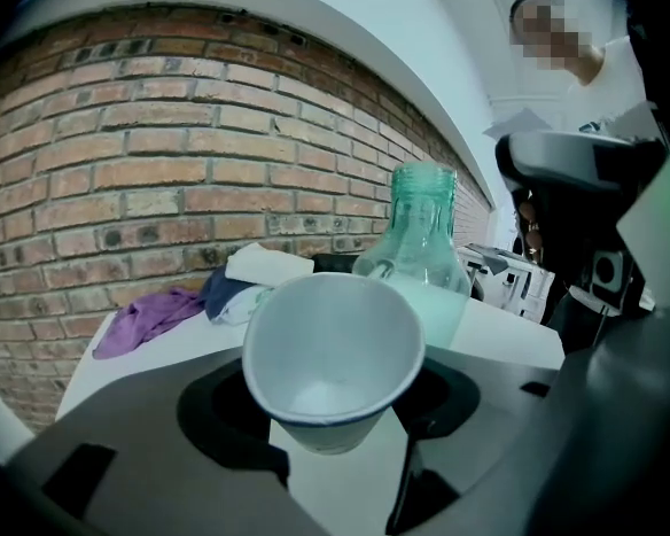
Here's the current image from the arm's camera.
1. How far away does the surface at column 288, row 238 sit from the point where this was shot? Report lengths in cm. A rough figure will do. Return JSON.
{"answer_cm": 41}
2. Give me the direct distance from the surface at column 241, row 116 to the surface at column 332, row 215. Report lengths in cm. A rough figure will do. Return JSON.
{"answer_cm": 32}
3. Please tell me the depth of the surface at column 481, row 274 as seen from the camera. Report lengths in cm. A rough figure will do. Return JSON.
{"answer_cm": 280}
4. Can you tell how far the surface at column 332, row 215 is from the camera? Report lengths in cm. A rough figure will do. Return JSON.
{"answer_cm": 47}
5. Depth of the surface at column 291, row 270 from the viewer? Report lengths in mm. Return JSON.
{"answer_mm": 308}
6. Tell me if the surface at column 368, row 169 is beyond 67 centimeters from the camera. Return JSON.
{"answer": false}
